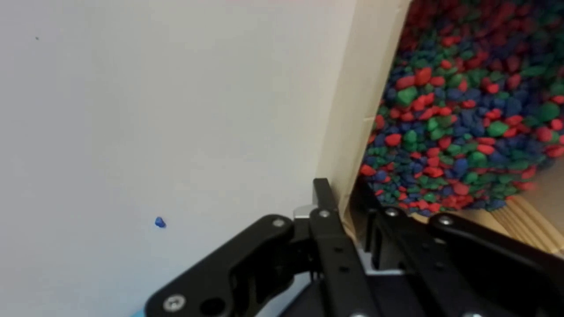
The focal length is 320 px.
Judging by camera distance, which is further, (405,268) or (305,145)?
(305,145)

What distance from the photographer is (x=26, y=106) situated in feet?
0.614

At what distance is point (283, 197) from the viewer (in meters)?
0.222

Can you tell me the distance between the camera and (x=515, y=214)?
21.1 cm

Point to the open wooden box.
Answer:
(357, 90)

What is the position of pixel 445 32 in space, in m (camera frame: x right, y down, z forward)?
(0.086, -0.068, 0.172)

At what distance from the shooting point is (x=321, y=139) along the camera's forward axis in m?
0.201

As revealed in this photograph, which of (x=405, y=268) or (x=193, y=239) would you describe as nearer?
(x=405, y=268)

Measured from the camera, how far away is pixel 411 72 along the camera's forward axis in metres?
0.180

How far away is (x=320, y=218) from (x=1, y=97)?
0.637 feet

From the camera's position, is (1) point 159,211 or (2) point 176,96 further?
(1) point 159,211

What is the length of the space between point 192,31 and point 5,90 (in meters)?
0.114

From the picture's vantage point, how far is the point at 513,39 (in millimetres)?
171

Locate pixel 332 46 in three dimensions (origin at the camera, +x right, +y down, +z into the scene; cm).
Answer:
(2.6, -6.2, 17.5)

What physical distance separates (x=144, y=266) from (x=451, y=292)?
23.2 cm

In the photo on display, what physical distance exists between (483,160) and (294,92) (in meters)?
0.123

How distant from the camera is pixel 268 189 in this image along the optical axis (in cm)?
21.9

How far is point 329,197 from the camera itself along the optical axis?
145 millimetres
